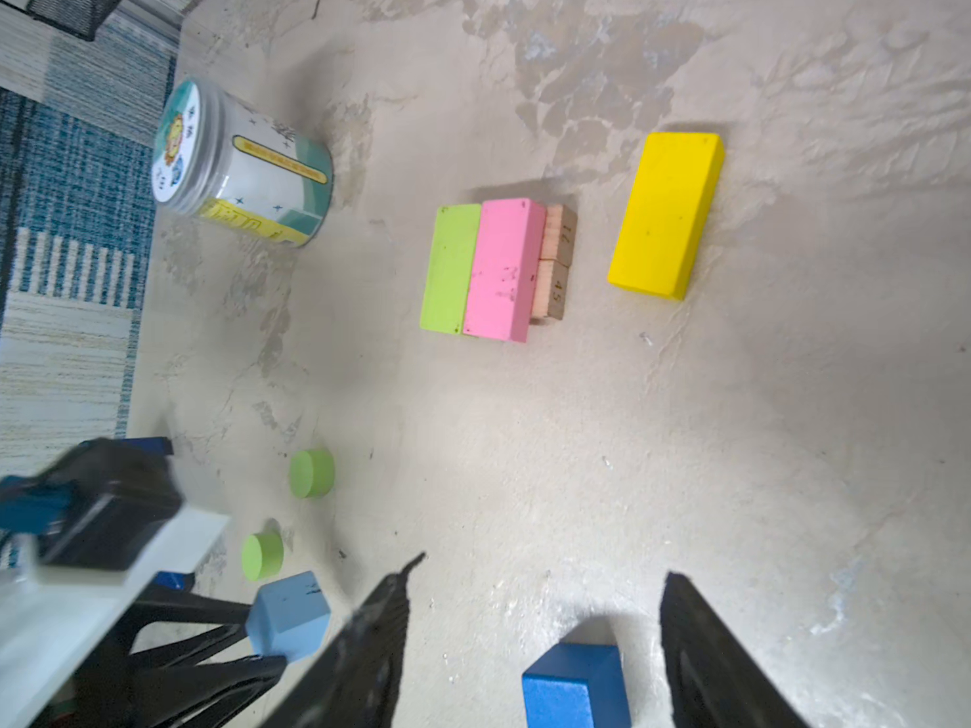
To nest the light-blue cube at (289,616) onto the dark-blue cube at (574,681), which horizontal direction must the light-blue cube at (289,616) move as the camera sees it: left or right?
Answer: right
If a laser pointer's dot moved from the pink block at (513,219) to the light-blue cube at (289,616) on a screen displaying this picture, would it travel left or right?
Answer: left
